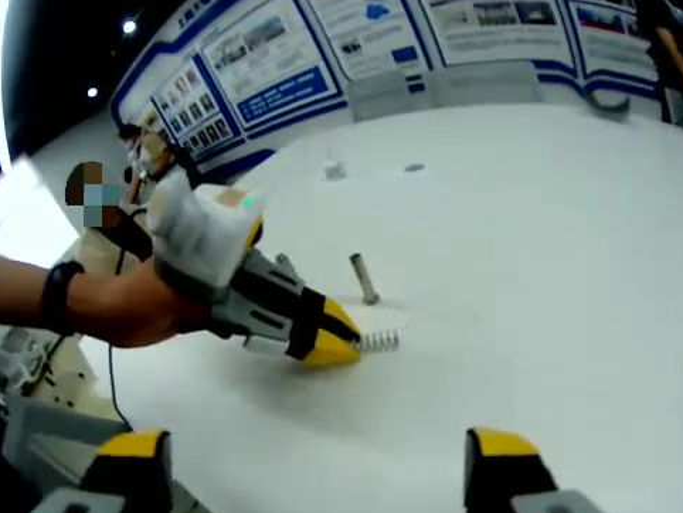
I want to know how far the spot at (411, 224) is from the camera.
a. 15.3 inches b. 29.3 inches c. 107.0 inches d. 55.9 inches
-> a
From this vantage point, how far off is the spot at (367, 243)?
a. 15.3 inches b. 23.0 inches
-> a
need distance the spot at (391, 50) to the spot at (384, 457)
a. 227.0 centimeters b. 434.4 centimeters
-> a
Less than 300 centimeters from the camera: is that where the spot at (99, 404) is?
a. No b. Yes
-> b
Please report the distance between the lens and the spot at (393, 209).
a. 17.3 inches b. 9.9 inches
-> a
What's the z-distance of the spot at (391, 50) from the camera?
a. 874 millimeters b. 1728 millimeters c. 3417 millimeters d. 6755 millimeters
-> b
